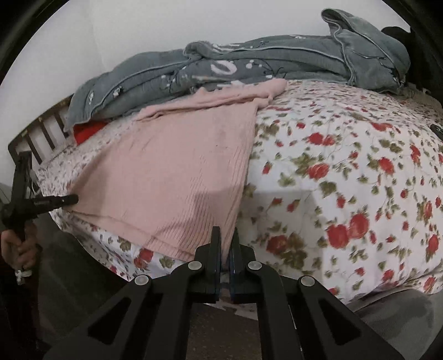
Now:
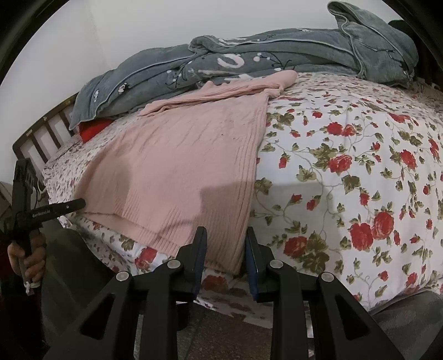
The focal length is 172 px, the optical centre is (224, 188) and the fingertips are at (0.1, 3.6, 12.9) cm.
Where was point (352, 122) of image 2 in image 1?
[332, 133]
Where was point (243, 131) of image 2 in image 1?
[232, 140]
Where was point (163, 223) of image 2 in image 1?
[158, 225]
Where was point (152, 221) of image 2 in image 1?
[148, 223]
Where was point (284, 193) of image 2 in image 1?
[267, 197]
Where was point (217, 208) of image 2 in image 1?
[207, 212]
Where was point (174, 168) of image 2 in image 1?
[168, 174]
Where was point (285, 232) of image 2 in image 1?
[267, 231]
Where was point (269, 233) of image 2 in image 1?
[253, 232]
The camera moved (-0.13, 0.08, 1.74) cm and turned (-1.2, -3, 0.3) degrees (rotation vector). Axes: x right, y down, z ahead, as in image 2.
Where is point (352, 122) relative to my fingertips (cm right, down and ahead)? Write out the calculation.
Same point in image 1: (332, 133)
Lens distortion: too large to triangulate
Depth by eye ≈ 12.2 cm
Right of the camera ≈ 12.3 cm
Down from the camera ≈ -6.4 cm
Offset = (right, down, depth) - fingertips = (12.3, -6.4, 12.2) - (0.1, 3.6, 12.9) = (12.2, -10.0, -0.7) cm
Between the fingers? no
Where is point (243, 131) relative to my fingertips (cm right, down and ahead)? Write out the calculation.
Same point in image 1: (232, 140)
Lens distortion: small
Without the rotation = (232, 140) rotated by (1.2, 3, -0.3) degrees = (241, 136)
Disparity in y = 136 - 131 = 5 px, too small to triangulate
Depth by eye ≈ 16.3 cm
Right of the camera ≈ 1.9 cm
Down from the camera ≈ -5.7 cm
Offset = (right, down, depth) - fingertips = (1.9, -5.7, 16.3) - (0.1, 3.6, 12.9) = (1.8, -9.3, 3.4) cm
Between the fingers? no
